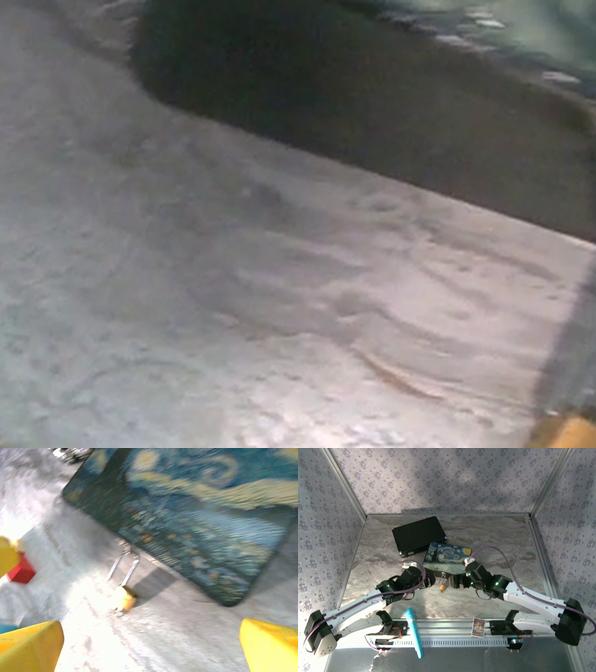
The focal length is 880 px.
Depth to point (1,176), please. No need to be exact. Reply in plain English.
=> The camera is 198 mm from point (1,176).
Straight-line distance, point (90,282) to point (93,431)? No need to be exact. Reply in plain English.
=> It's about 32 mm.
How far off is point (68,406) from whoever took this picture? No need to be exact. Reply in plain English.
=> It's about 195 mm away.
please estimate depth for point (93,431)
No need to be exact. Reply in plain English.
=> Point (93,431) sits about 196 mm away.
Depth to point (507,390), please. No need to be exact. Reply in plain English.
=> It's about 229 mm away.
